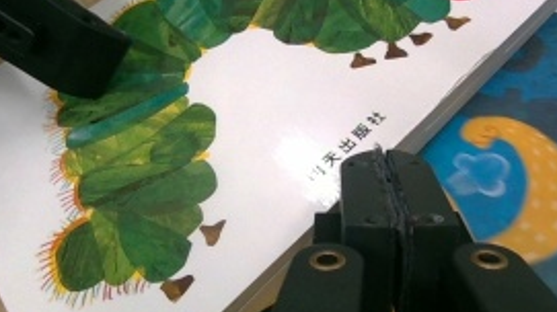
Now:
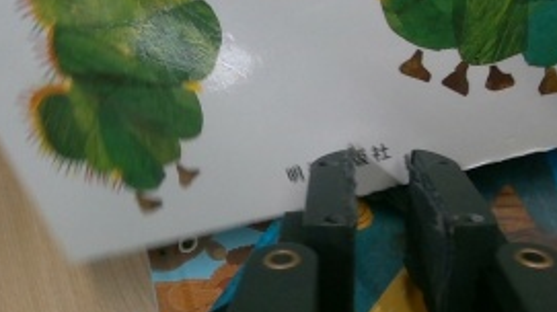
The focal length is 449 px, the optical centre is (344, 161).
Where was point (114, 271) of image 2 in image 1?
hidden
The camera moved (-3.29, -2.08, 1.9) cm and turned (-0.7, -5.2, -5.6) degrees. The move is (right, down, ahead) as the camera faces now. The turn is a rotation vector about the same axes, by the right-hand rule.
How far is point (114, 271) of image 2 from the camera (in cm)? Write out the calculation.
Same point in image 1: hidden, so can't triangulate
Estimated depth ~ 15.5 cm
